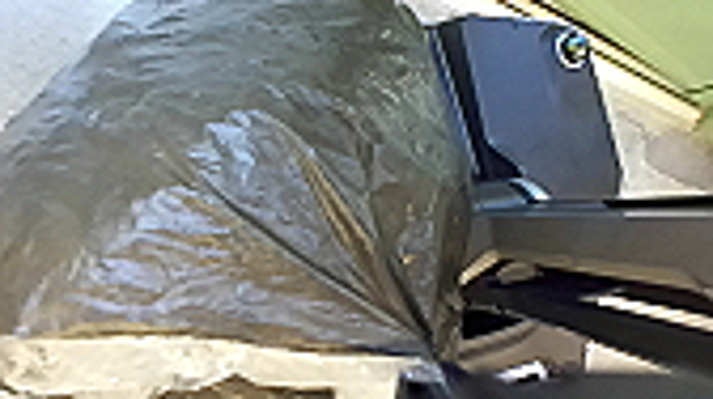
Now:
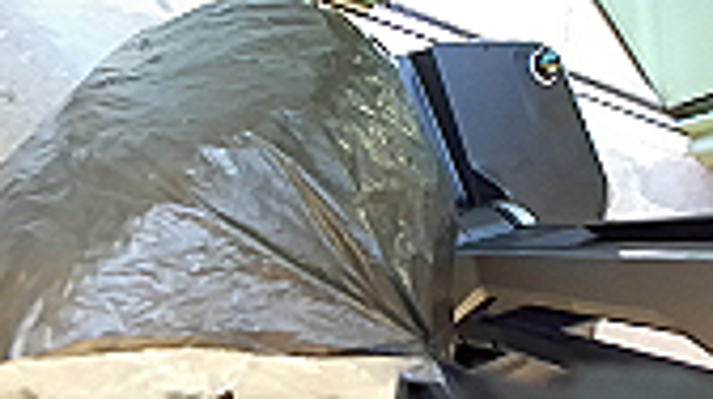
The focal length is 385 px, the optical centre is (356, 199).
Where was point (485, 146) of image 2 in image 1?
[504, 123]
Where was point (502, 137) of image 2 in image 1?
[522, 117]
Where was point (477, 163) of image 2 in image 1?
[494, 141]
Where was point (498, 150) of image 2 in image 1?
[516, 129]
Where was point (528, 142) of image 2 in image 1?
[547, 124]
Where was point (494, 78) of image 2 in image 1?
[519, 56]
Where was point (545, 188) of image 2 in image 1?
[558, 172]
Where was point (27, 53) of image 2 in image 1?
out of view
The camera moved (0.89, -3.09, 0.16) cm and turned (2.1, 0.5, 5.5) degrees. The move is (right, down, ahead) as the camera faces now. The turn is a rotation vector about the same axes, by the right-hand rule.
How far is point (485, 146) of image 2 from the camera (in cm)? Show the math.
Match in image 1: (504, 123)
Lens distortion: small
Corrected for the turn = (504, 123) rotated by (-2.1, -0.5, -5.5) degrees = (492, 124)
Shift in y = 124 - 146 = -22 px
Pixels from centre = 124 - 199 = -75 px
Depth = (focal length * move down - pixels from centre * move ahead) / shift = (385 * (-3.09) - (-75) * 0.16) / (-22) = (-1189.65 - (-12)) / (-22) = -1177.65 / (-22) = 53.5 cm
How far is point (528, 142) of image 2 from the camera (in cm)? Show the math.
Match in image 1: (547, 124)
Lens distortion: small
Corrected for the turn = (547, 124) rotated by (-2.1, -0.5, -5.5) degrees = (534, 121)
Shift in y = 121 - 142 = -21 px
Pixels from centre = 121 - 199 = -78 px
Depth = (focal length * move down - pixels from centre * move ahead) / shift = (385 * (-3.09) - (-78) * 0.16) / (-21) = (-1189.65 - (-12.48)) / (-21) = -1177.17 / (-21) = 56.1 cm
